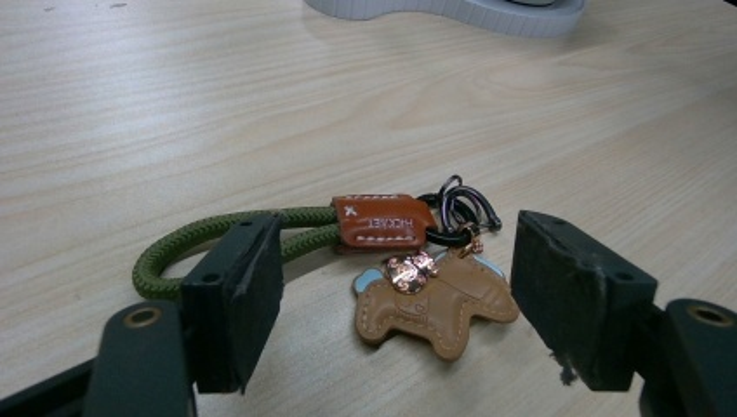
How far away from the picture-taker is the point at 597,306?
0.223 ft

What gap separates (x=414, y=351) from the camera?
0.122m

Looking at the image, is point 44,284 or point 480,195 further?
point 480,195

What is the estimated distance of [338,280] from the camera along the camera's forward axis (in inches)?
5.25

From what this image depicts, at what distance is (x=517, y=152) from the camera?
196mm

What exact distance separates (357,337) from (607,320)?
75mm

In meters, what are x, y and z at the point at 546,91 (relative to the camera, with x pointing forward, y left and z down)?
(0.241, -0.114, -0.076)

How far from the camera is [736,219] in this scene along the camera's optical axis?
0.193m

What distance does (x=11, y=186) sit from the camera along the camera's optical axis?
5.26 inches

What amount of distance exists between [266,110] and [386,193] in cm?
7.3

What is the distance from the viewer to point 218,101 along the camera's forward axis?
0.593 feet

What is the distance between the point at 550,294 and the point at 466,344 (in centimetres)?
4.5

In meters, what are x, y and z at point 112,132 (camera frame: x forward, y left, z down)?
(0.157, 0.108, -0.032)

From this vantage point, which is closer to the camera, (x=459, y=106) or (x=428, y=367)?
(x=428, y=367)

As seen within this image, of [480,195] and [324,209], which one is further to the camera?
[480,195]

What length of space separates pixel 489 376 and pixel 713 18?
49.9 cm

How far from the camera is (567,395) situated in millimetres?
122

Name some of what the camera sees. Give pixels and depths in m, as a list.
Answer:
- small coppery ornament (411, 268): 0.135 m
- tan leather animal-shaped charm (435, 304): 0.127 m
